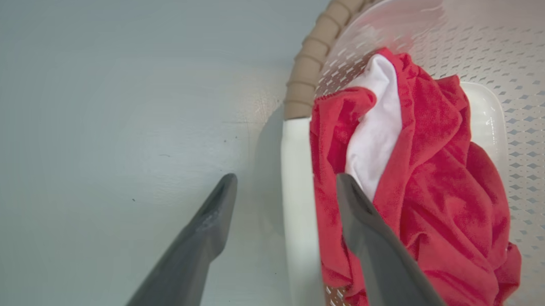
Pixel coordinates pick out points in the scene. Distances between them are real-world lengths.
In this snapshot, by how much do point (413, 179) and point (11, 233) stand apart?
0.321 meters

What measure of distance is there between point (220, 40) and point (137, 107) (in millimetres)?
92

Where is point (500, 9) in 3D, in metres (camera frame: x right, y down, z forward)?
(0.123, -0.078, 0.126)

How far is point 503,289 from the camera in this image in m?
0.163

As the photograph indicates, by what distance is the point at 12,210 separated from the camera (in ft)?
0.702

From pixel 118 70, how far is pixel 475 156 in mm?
285

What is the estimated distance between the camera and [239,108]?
0.228m

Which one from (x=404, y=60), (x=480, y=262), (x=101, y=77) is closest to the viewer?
(x=480, y=262)

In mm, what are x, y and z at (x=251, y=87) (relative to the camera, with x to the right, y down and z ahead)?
(-19, -58, 228)

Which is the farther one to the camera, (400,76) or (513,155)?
(513,155)

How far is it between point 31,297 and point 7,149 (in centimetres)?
12.9

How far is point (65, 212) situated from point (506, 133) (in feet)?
1.385

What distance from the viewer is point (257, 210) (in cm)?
23.0

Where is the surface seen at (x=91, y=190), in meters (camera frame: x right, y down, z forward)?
(-0.151, 0.032, 0.216)

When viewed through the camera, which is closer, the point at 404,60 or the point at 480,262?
the point at 480,262

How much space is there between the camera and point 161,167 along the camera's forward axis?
0.222 m

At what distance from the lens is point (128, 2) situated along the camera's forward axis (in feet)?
0.711

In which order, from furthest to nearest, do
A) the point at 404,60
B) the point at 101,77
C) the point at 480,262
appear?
the point at 101,77 > the point at 404,60 > the point at 480,262

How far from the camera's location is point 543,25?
13.9 cm

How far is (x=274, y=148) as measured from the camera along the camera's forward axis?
231mm

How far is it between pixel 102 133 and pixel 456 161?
269 mm

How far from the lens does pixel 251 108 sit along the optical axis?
0.749 ft

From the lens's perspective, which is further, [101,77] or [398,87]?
[101,77]
